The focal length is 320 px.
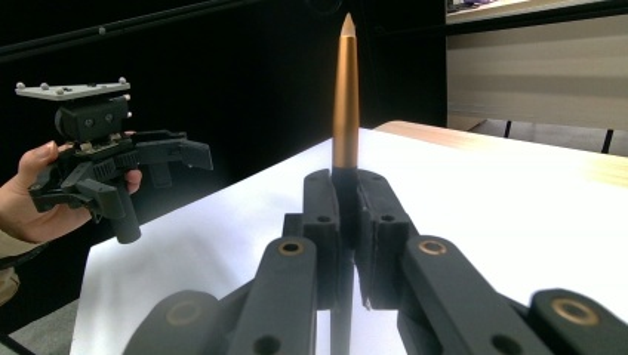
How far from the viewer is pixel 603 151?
1449 mm

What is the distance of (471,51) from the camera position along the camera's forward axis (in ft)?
4.905

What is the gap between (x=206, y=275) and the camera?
1.131 ft

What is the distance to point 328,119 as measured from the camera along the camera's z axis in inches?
63.36

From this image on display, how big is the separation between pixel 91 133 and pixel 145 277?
17.5 cm

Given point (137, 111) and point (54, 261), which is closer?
point (137, 111)

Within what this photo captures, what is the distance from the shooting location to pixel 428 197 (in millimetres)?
370

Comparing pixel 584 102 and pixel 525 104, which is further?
pixel 525 104

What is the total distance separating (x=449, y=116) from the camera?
184.9cm

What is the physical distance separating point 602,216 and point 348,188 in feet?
1.004

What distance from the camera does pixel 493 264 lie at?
26.3 cm

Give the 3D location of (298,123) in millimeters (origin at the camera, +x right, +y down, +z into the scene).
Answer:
(-71, -252, 1522)

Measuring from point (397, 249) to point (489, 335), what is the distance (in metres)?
0.032

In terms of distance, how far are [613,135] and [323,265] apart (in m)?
1.968

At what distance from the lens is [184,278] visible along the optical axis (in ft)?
1.148

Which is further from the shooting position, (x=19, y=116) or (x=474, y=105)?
(x=474, y=105)

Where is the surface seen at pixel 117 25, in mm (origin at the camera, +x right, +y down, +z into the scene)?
(-623, -482, 1017)

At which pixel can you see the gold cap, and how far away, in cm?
[344,89], 9.5 cm
